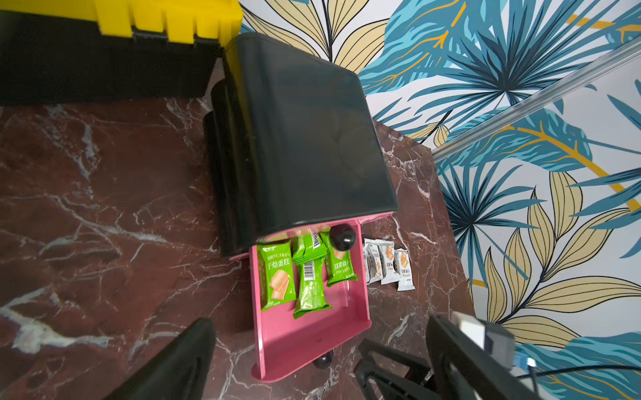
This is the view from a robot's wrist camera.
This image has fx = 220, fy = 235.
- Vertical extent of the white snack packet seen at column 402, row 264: 0.7 inches
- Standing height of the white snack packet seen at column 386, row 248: 0.9 inches
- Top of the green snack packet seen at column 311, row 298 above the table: 3.0 inches
